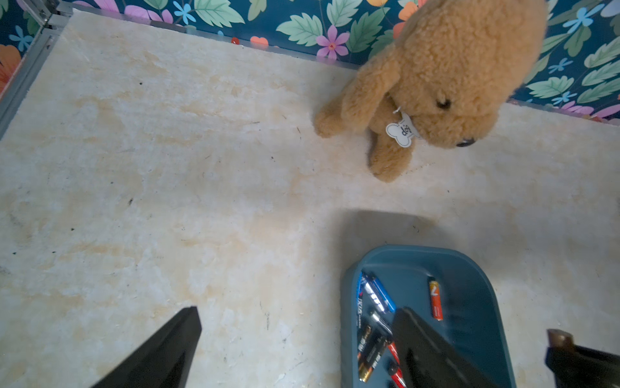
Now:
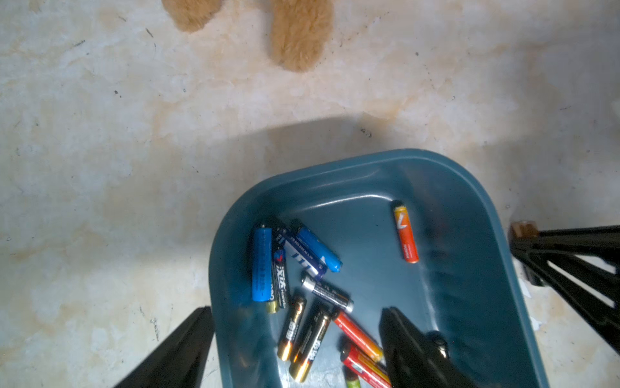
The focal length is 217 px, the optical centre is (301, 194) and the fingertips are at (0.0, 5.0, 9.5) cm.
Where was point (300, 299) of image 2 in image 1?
[369, 324]
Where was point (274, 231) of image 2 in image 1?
[362, 276]
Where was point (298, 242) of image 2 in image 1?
[373, 286]
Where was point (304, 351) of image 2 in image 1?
[370, 360]
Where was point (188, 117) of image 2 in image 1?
[312, 186]
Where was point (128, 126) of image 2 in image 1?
[276, 180]
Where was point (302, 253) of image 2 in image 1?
[375, 293]
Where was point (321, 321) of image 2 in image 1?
[383, 342]
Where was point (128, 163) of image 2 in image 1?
[271, 203]
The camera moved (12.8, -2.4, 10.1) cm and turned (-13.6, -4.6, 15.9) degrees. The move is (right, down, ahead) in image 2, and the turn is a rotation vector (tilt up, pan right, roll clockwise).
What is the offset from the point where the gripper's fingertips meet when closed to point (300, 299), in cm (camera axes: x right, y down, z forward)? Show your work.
Same point in image 1: (369, 324)
Lens distortion: small
Corrected for the turn = (369, 324) rotated by (13.6, 4.6, -15.9) degrees = (406, 242)
Disparity in x = 406 - 300 = 106 px
Pixels from centre = 406 - 301 = 105 px
Depth = (focal length × move right - pixels from centre × move ahead) / disparity = (217 × 12.8 - 105 × 10.1) / 106 = (2777.6 - 1060.5) / 106 = 1717.1 / 106 = 16.2 cm
Right of the camera ≈ -0.1 cm
Down from the camera ≈ 7.3 cm
Offset = (right, down, depth) - fingertips = (-0.1, 7.3, 16.2) - (0.0, 5.0, 9.5) = (-0.1, 2.3, 6.7) cm
Between the fingers? no
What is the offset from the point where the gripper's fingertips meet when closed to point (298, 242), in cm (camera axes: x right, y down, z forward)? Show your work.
Same point in image 1: (373, 286)
Lens distortion: small
Corrected for the turn = (373, 286) rotated by (13.6, 4.6, -15.9) degrees = (403, 208)
Disparity in x = 403 - 298 = 105 px
Pixels from centre = 403 - 301 = 102 px
Depth = (focal length × move right - pixels from centre × move ahead) / disparity = (217 × 12.8 - 102 × 10.1) / 105 = (2777.6 - 1030.2) / 105 = 1747.4 / 105 = 16.6 cm
Right of the camera ≈ -0.3 cm
Down from the camera ≈ 3.5 cm
Offset = (right, down, depth) - fingertips = (-0.3, 3.5, 16.6) - (0.0, 5.0, 9.5) = (-0.3, -1.5, 7.1) cm
Between the fingers? no
